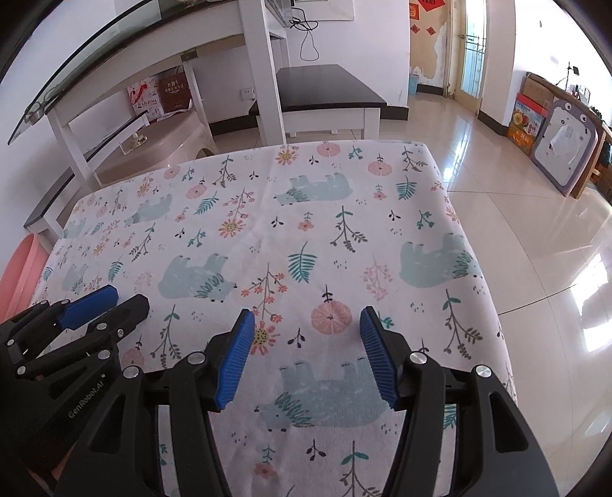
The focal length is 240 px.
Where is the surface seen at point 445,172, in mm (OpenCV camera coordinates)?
(743, -426, 1048)

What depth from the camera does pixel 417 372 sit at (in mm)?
67

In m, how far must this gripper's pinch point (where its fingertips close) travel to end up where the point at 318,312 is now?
0.007

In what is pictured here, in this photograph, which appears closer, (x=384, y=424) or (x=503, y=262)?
(x=384, y=424)

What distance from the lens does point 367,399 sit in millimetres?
99

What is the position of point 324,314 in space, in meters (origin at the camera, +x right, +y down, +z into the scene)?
(0.010, 0.035, 0.131)

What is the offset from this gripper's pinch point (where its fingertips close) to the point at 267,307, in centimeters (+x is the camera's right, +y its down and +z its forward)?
(-2.4, -0.3, 0.8)

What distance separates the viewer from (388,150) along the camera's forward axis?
21.6 cm

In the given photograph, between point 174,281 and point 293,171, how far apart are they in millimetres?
144

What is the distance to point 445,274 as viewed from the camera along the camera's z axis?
0.133 metres

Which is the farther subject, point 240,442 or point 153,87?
point 153,87

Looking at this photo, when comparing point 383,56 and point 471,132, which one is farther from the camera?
point 471,132

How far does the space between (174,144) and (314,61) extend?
1.161 metres

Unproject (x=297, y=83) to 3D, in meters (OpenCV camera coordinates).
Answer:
(-0.028, -0.546, 0.620)

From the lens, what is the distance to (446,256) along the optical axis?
5.48 inches

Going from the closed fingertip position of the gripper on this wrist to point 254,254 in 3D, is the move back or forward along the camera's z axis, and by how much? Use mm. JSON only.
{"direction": "forward", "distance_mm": 33}

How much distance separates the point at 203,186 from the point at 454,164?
4.515ft

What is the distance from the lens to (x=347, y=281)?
0.143 meters

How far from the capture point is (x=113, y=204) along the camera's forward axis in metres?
0.231

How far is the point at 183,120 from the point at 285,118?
0.879 ft

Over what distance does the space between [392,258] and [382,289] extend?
25 millimetres

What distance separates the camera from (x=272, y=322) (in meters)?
0.131

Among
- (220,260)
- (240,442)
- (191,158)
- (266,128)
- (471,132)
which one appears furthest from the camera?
(471,132)

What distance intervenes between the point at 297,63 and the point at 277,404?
1.545m

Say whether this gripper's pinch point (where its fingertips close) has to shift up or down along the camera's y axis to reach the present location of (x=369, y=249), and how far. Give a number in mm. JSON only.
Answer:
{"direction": "up", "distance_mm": 39}

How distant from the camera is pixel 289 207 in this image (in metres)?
0.188

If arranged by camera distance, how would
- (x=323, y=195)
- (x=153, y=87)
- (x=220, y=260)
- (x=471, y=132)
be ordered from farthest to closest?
(x=471, y=132) → (x=153, y=87) → (x=323, y=195) → (x=220, y=260)
